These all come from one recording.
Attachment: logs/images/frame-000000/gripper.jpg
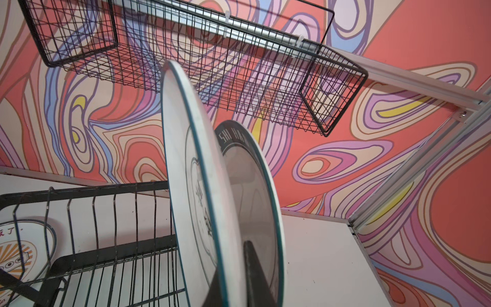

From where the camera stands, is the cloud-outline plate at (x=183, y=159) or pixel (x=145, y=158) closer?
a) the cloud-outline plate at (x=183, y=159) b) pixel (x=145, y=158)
a) the cloud-outline plate at (x=183, y=159)
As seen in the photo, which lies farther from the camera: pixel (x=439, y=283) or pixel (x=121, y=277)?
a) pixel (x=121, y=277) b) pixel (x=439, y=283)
b) pixel (x=439, y=283)
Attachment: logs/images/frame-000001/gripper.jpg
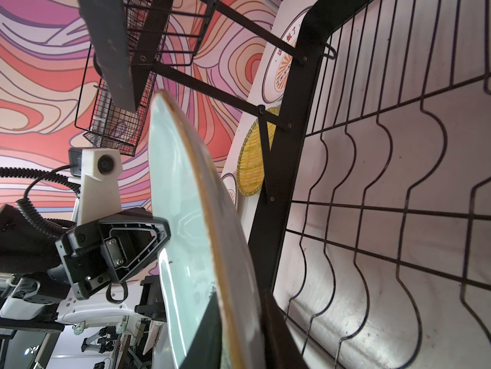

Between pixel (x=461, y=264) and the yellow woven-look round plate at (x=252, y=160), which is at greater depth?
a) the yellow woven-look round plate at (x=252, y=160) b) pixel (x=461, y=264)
a) the yellow woven-look round plate at (x=252, y=160)
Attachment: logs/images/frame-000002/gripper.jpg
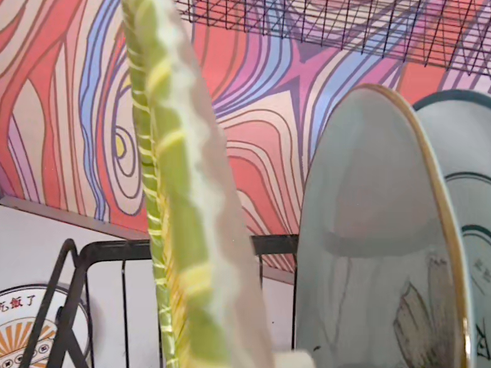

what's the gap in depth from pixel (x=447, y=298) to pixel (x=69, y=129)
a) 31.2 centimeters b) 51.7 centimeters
b) 51.7 centimeters
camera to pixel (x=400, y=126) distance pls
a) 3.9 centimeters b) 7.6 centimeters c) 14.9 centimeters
c) 14.9 centimeters
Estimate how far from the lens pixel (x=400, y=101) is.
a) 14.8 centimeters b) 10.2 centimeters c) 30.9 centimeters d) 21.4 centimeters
a) 14.8 centimeters
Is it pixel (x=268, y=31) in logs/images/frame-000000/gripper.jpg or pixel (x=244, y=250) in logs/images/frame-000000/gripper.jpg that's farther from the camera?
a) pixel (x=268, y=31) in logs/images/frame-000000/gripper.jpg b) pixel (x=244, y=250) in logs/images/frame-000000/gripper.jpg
a) pixel (x=268, y=31) in logs/images/frame-000000/gripper.jpg
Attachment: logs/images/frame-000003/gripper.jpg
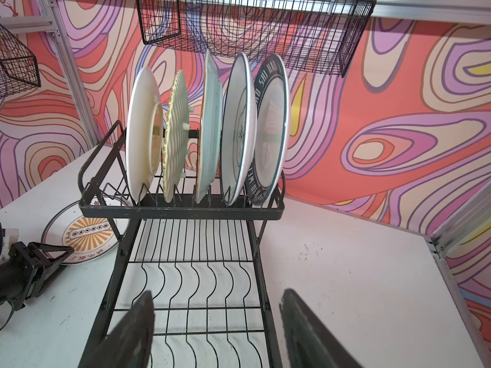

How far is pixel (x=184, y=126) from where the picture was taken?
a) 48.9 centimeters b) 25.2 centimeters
b) 25.2 centimeters
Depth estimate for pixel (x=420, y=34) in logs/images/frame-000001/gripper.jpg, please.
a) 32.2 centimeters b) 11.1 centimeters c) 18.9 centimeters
c) 18.9 centimeters
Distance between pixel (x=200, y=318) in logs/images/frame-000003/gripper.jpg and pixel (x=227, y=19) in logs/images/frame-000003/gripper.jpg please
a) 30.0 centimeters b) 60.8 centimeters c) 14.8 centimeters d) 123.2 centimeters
b) 60.8 centimeters
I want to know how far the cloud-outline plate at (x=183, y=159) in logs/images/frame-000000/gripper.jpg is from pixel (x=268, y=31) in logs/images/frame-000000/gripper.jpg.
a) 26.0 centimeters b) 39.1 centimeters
a) 26.0 centimeters
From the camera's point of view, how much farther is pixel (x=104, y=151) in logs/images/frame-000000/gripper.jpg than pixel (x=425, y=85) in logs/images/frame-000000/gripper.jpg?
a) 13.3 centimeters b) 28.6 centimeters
a) 13.3 centimeters
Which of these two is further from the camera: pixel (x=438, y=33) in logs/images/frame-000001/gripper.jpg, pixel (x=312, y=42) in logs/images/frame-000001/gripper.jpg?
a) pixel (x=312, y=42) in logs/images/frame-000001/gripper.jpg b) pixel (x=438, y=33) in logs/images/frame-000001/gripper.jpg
a) pixel (x=312, y=42) in logs/images/frame-000001/gripper.jpg
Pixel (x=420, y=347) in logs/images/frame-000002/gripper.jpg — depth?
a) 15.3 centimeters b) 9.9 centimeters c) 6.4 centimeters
a) 15.3 centimeters
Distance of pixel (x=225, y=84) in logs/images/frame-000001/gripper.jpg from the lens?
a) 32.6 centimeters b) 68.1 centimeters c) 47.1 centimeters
b) 68.1 centimeters
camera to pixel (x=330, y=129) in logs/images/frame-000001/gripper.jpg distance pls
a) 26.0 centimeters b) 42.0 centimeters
a) 26.0 centimeters
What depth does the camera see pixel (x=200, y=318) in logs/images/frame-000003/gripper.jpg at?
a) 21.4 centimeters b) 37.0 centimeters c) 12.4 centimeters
b) 37.0 centimeters
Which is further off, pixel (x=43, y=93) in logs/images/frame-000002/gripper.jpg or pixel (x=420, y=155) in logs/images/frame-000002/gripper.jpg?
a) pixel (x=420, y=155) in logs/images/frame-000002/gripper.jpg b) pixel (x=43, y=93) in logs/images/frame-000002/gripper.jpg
b) pixel (x=43, y=93) in logs/images/frame-000002/gripper.jpg
